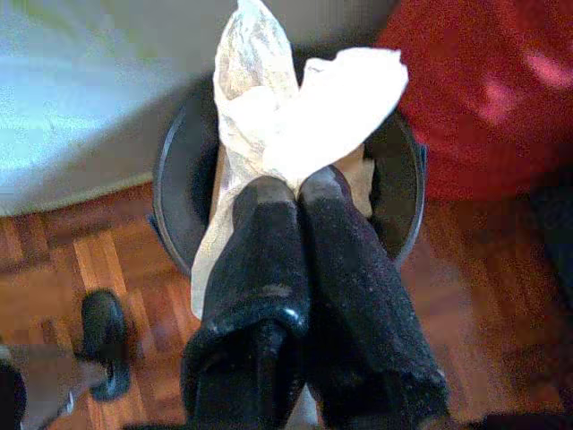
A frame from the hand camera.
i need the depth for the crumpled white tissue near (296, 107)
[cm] Its depth is about 9.7 centimeters.
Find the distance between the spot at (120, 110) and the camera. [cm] 42.4 centimeters from the camera.
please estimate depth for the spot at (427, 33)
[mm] I'd estimate 281 millimeters.
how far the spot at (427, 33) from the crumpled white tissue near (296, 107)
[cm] Estimated: 24.2 centimeters.
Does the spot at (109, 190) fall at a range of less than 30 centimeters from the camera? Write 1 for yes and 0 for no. 0
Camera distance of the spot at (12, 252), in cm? It's about 64.5 centimeters away.
